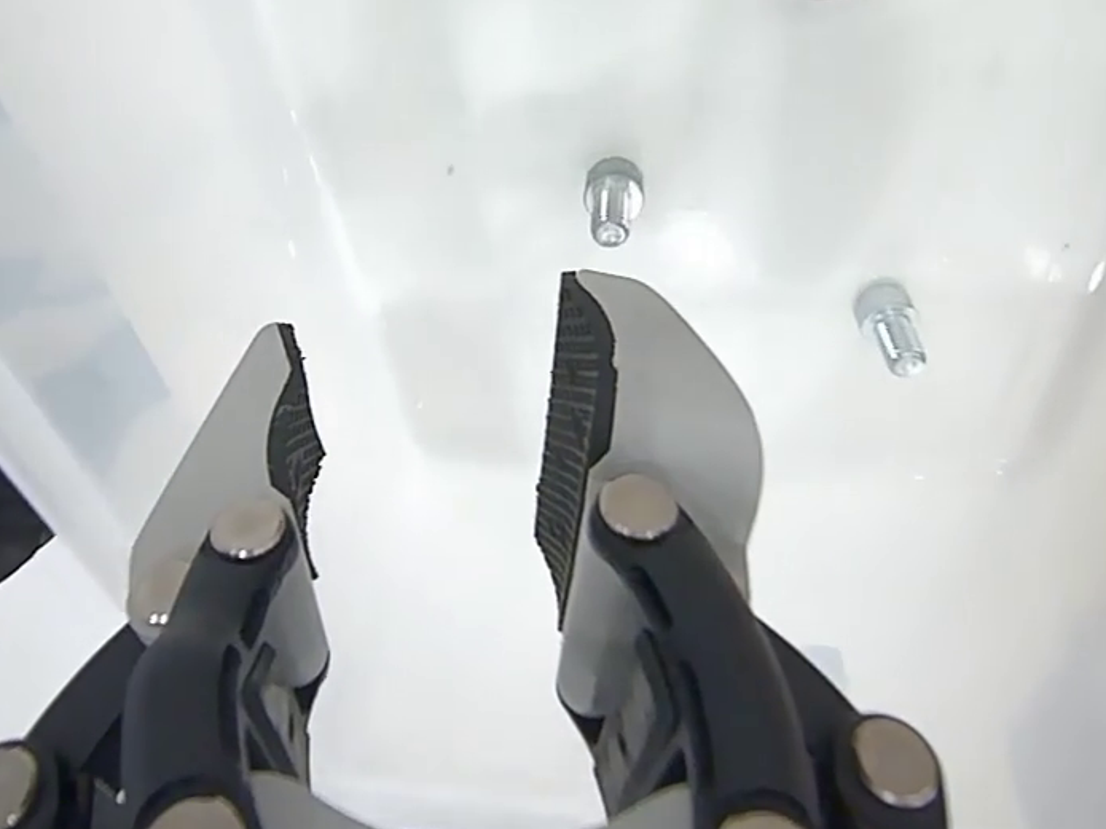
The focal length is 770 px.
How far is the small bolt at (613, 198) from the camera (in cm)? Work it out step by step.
True size ≈ 1.9 cm
Edges: (613, 157), (613, 247)
Size in the image = 247 - 157 = 90 px
Depth = focal length * true size / size in the image = 770 * 1.9 / 90 = 16.3 cm
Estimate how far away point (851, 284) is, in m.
0.17
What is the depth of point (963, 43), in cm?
13.5
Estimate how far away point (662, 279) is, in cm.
18.1
